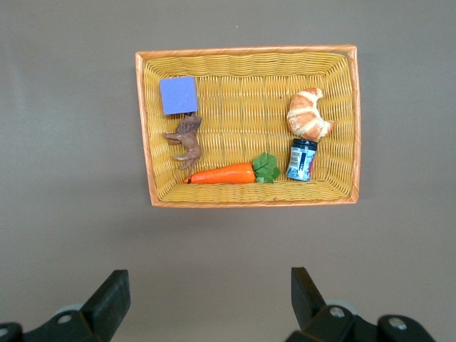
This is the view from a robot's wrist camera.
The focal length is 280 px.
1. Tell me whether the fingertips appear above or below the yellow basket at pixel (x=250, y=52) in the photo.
Below.
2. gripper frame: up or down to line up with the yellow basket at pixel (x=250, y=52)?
Up.
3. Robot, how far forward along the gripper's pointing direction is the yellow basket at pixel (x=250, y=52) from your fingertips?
0.339 metres forward.
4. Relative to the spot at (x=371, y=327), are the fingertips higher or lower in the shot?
Higher.
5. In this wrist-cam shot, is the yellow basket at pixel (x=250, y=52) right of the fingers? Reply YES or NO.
YES
